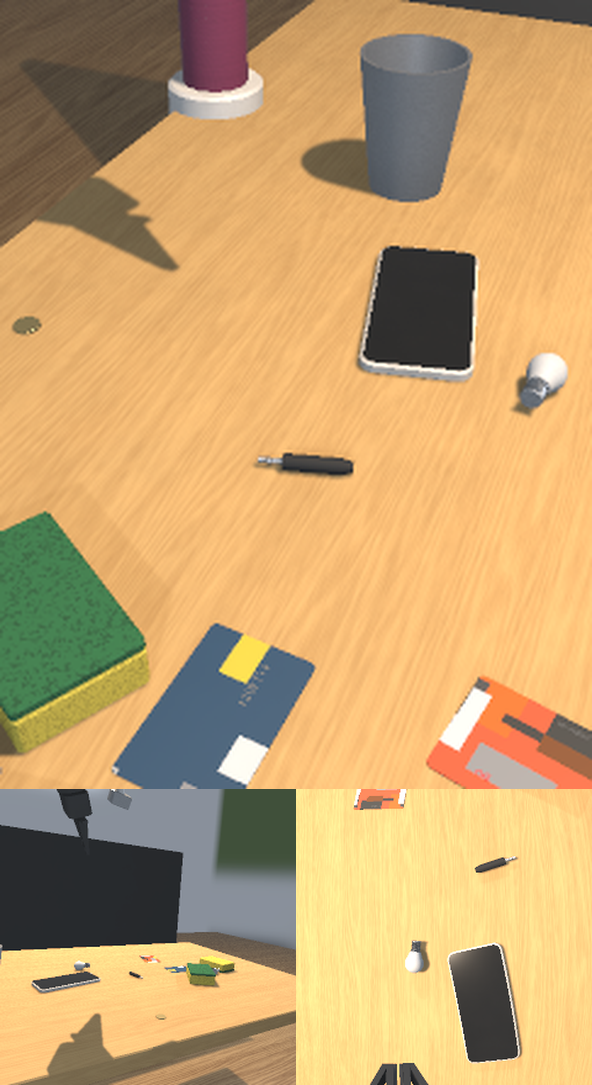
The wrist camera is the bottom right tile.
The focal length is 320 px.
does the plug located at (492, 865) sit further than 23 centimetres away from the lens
yes
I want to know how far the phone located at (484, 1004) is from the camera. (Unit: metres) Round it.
0.39 metres
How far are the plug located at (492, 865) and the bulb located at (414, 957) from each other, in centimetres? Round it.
15 centimetres
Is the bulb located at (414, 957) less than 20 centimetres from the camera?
no
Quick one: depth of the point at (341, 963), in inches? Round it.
18 inches
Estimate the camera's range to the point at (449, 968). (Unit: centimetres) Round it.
40 centimetres
